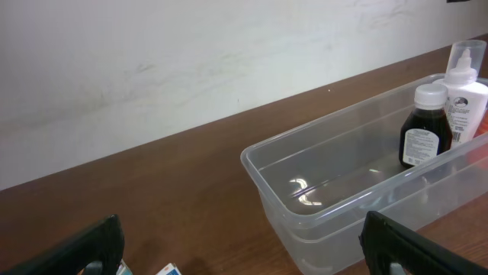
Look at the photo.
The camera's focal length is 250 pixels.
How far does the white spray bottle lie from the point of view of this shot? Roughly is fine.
Depth: 12 inches.

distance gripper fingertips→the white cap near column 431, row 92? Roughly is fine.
About 11 inches straight-line.

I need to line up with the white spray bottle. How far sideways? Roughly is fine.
11 inches right, approximately.

